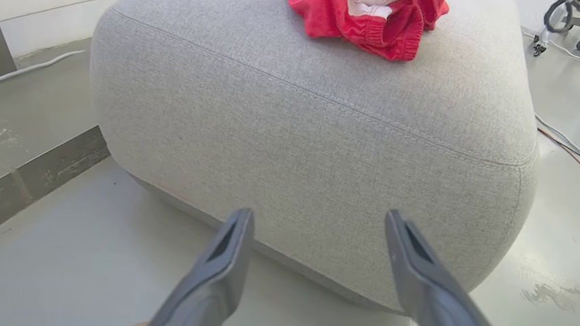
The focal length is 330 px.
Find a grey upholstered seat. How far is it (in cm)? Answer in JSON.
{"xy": [264, 119], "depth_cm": 31.9}
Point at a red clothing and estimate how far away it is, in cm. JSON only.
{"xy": [372, 7], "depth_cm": 30.6}
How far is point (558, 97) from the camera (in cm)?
142.0
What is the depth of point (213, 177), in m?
0.383
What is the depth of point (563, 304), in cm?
60.6
